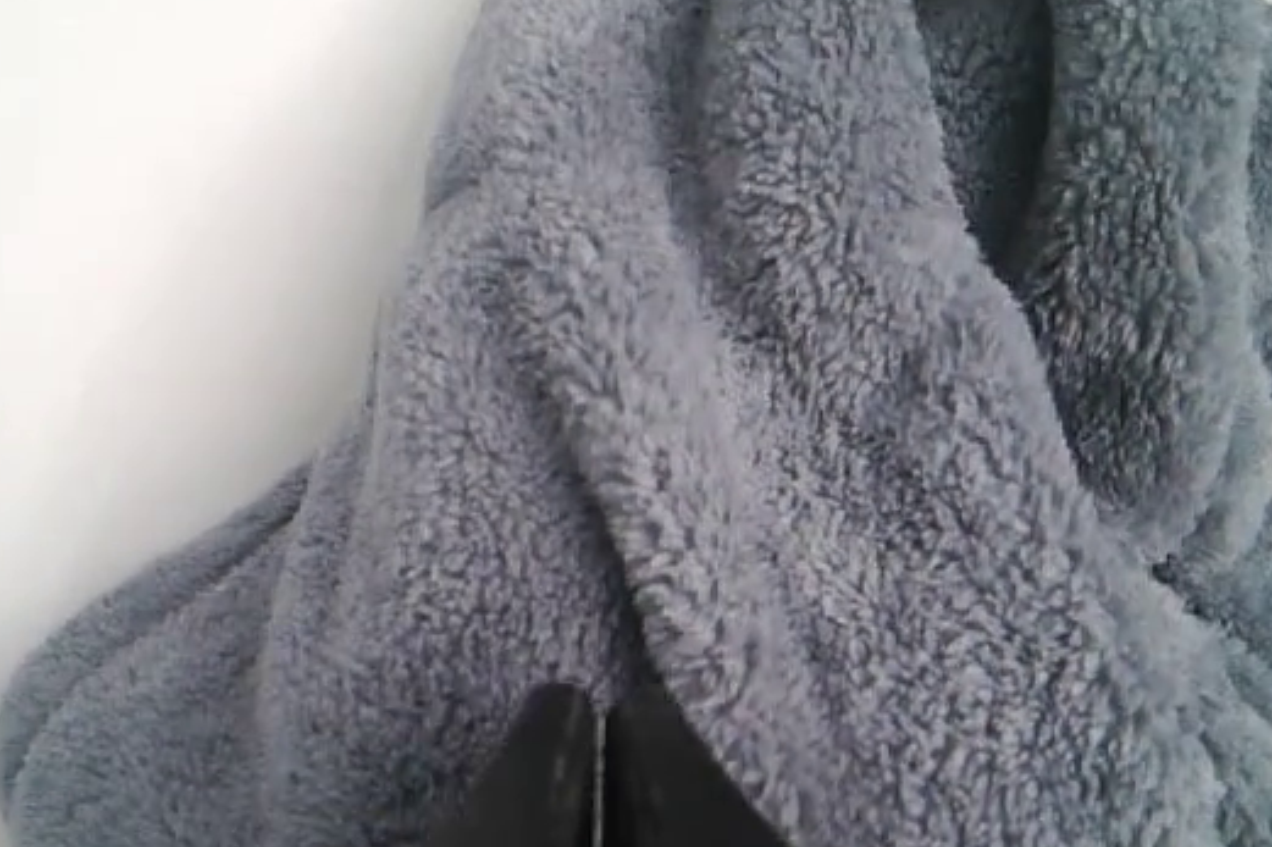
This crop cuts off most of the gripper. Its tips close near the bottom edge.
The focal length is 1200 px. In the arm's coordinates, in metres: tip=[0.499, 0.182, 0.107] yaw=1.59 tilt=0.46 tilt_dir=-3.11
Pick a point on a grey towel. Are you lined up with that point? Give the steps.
Grey towel: at (855, 313)
Spot straight below the gripper: (582, 730)
Offset right in the picture ≈ 0.032 m
Offset up in the picture ≈ 0.060 m
Picture right, in the arm's axes = (cos(yaw), sin(yaw)) = (cos(1.59), sin(1.59)) = (-0.019, 1.000)
Picture up, in the arm's axes = (-sin(yaw), cos(yaw)) = (-1.000, -0.019)
Move = offset right * picture right + offset up * picture up = 0.032 * (-0.019, 1.000) + 0.060 * (-1.000, -0.019) = (-0.061, 0.031) m
Goal = tip + move = (0.499, 0.182) + (-0.061, 0.031) = (0.438, 0.213) m
Distance to move = sqrt((-0.061)^2 + 0.031^2) = 0.068 m
Lined up (within 0.02 m)? 0.068 >= 0.02, so no
